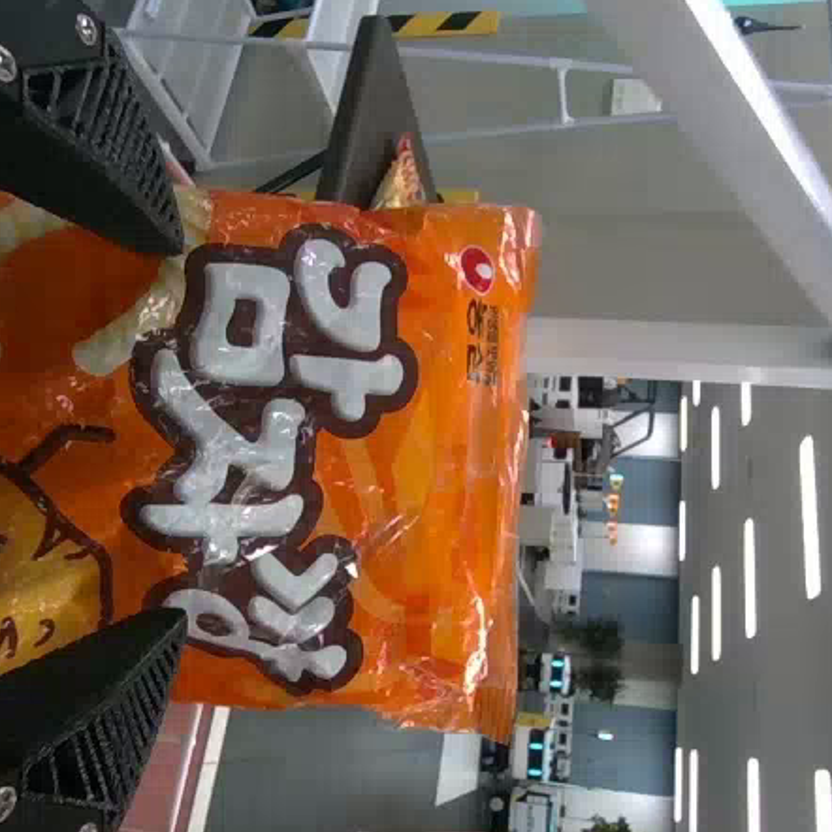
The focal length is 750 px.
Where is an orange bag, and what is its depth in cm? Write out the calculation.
Pixel: (450, 415)
Opposite edges: (186, 702), (202, 187)
Apparent span = √((202 − 186)² + (702 − 187)²) = 515 px
True span ≈ 14.0 cm
Depth = focal length × true span / apparent span = 750 × 14.0 / 515 = 20.4 cm
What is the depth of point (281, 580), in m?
0.191
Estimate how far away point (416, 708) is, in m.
0.220
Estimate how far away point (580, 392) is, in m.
8.857
